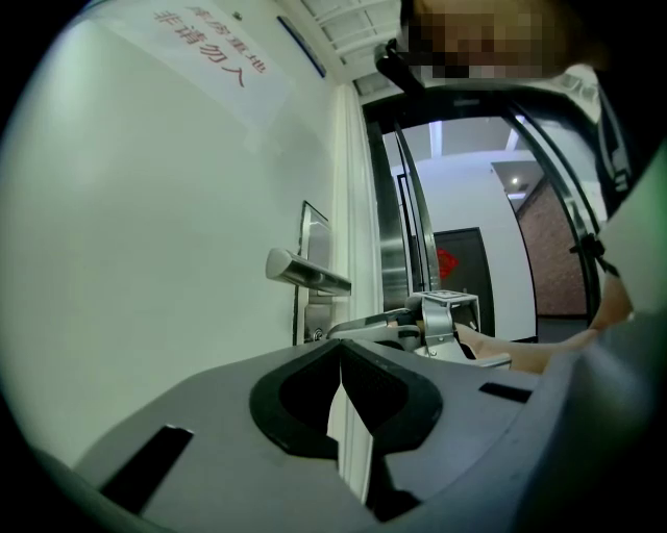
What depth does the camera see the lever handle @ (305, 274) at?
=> 4.4 inches, roughly.
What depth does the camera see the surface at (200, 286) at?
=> 4.0 inches, roughly.
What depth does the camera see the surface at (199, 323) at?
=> 3.8 inches, roughly.
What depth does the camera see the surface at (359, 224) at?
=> 12.9 inches, roughly.
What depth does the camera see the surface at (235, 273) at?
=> 5.2 inches, roughly.
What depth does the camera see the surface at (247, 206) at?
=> 5.8 inches, roughly.
